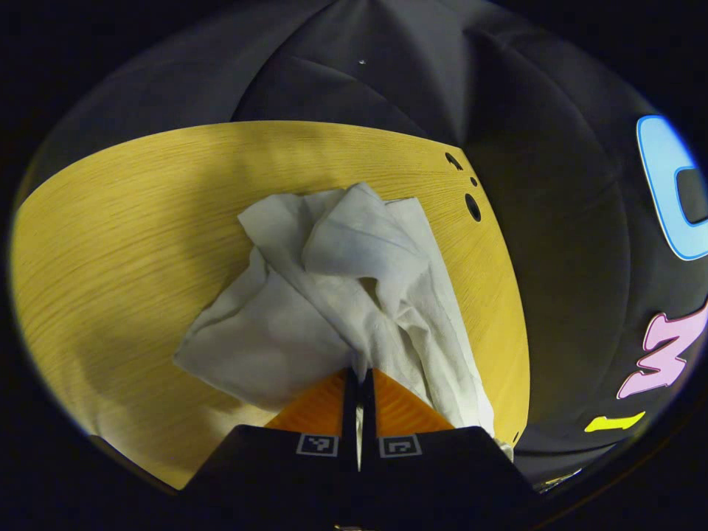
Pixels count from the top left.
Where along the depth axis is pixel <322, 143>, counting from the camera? 17.2 cm, roughly.
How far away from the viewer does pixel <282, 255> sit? Estimated at 13.1 cm.
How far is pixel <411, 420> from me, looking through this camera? Pixel <411, 420> sits about 7.7 cm away.
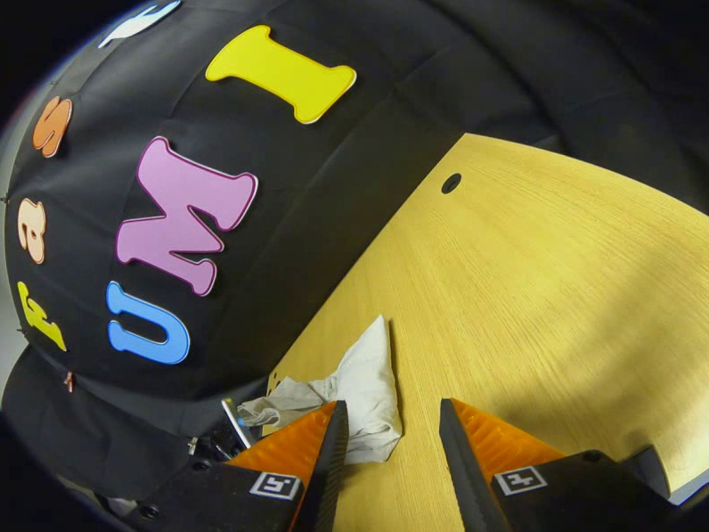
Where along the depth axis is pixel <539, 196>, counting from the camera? 32.4 cm, roughly.
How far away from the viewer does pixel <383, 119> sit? Estimated at 59.1 cm.
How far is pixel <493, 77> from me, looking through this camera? Pixel <493, 77> sits about 46.4 cm away.
